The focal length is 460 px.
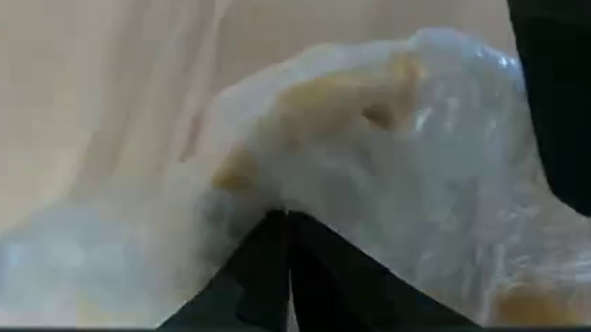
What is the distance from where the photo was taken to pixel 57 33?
0.16m

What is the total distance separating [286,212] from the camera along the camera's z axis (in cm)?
10.6

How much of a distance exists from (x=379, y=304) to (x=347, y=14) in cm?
12.8

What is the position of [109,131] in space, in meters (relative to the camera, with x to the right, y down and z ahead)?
(-0.067, -0.012, 0.161)

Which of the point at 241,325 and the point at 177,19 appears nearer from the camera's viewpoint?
the point at 241,325

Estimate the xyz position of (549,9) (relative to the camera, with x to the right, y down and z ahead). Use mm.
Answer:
(39, -25, 75)

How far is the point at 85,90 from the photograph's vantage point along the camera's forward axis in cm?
15.9

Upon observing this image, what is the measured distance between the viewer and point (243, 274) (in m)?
0.07

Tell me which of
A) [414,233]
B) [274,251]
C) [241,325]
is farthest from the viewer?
[414,233]

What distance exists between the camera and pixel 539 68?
0.269ft

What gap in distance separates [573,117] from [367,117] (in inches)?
1.82

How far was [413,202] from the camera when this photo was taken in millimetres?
122

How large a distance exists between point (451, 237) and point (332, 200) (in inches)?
1.38

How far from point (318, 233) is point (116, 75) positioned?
0.351 ft

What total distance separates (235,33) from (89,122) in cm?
6.2

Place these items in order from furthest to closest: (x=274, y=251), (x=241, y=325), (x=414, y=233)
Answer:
(x=414, y=233), (x=274, y=251), (x=241, y=325)

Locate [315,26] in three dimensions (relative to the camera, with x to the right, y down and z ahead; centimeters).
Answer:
(0.7, -5.1, 16.8)

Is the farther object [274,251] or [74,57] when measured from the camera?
[74,57]

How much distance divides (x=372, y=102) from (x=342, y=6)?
69mm

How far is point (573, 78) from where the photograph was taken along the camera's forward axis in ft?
0.25

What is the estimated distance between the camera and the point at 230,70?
16.4 cm

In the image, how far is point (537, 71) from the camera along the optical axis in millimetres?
83

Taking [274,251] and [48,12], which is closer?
[274,251]
